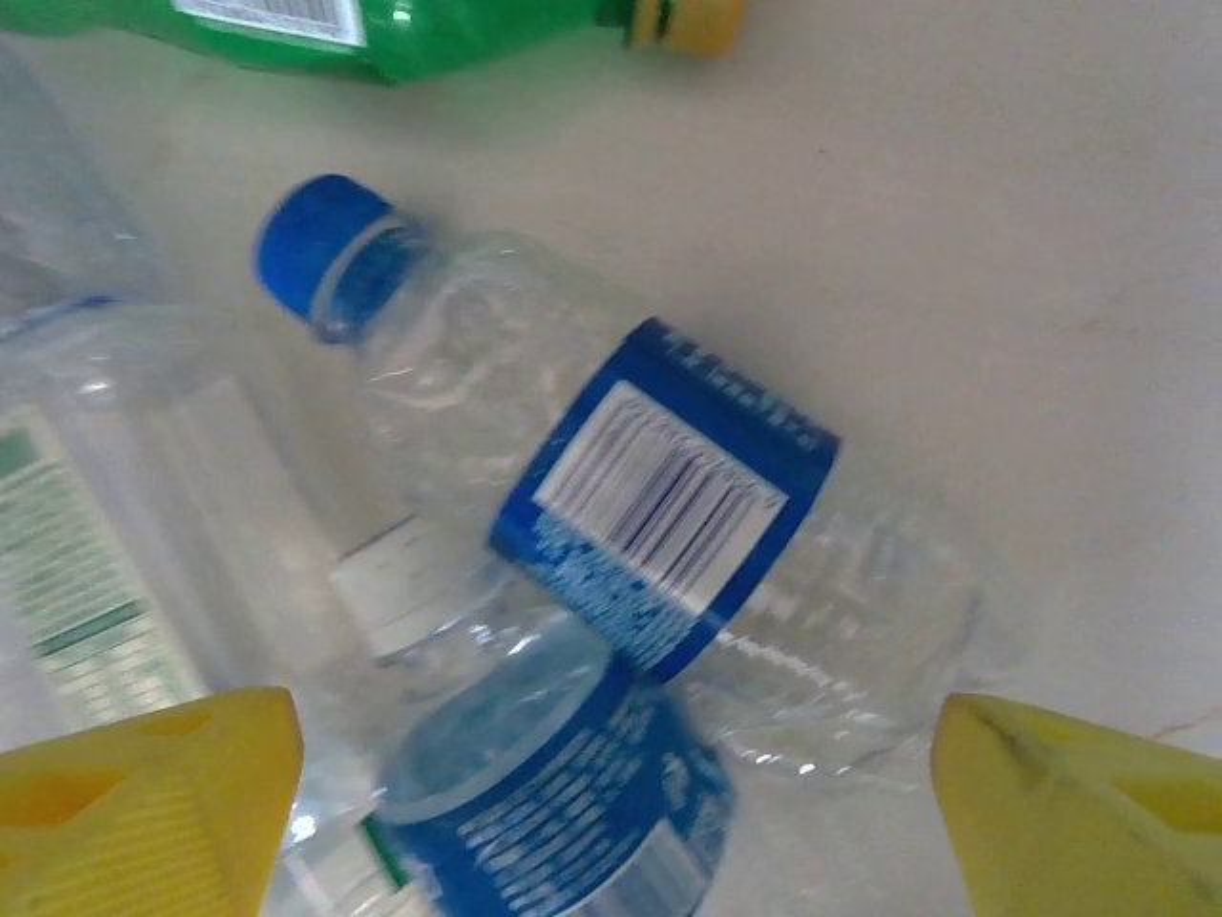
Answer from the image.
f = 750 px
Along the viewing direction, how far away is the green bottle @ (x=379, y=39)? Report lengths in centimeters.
12.6 cm
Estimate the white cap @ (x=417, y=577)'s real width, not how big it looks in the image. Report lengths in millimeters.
28 mm
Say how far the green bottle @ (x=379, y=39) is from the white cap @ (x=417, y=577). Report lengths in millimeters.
94 mm
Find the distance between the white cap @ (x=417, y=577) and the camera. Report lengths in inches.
5.5 in
